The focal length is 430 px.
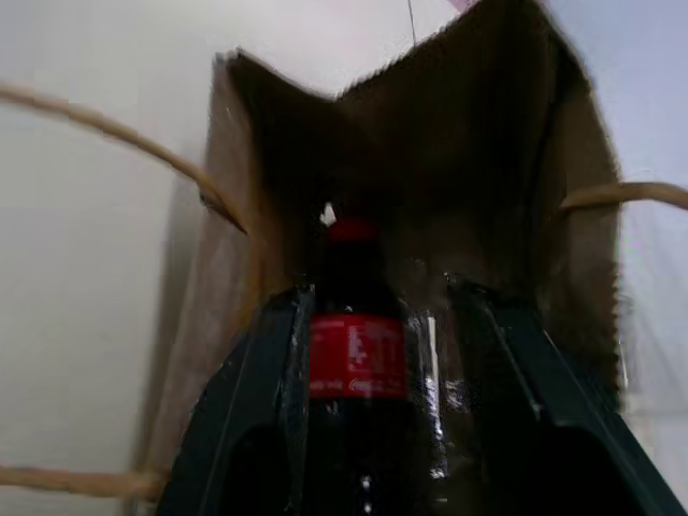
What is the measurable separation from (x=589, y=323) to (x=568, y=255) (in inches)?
0.56

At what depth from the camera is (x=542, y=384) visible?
0.200ft

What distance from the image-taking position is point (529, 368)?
63 millimetres

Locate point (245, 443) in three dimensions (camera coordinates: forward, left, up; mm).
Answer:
(57, 12, -25)

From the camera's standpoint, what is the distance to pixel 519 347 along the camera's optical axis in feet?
0.219

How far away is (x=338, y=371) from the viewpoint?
110 millimetres

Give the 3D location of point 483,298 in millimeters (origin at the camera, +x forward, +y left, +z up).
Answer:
(79, -27, -8)

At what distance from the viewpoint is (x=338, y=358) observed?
0.112 m

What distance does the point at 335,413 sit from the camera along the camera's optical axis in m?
0.105

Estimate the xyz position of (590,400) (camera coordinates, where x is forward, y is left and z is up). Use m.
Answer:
(0.060, -0.036, -0.020)

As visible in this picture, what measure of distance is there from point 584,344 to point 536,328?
0.72 inches

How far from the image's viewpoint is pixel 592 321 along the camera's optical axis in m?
0.082

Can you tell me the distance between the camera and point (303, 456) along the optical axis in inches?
2.59

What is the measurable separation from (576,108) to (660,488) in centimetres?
7.6

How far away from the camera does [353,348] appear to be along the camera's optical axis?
0.118 meters
